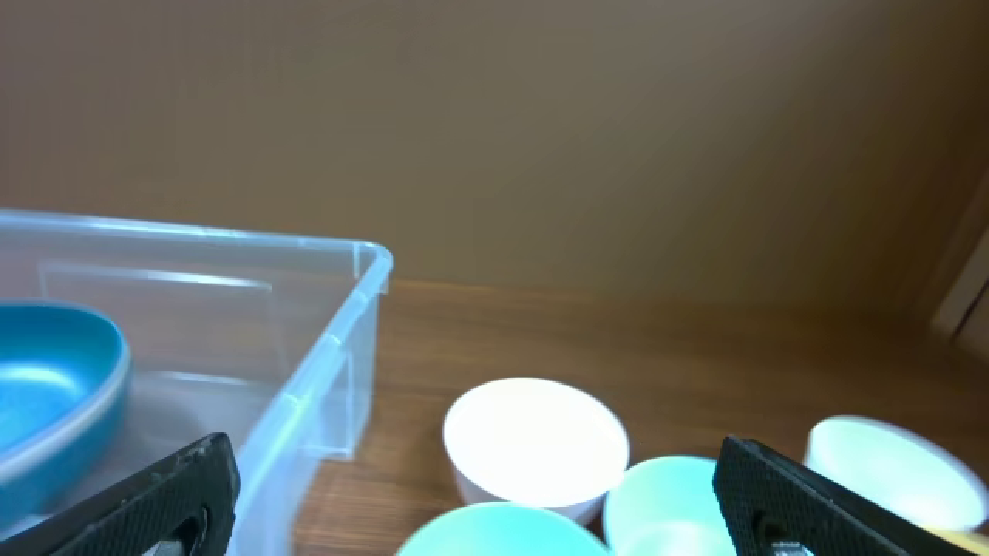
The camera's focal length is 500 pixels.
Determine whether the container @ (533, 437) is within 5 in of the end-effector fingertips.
no
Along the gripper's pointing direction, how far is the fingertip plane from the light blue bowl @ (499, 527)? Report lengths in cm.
roughly 12.0 cm
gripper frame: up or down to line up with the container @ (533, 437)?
down
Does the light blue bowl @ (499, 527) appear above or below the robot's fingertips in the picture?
below
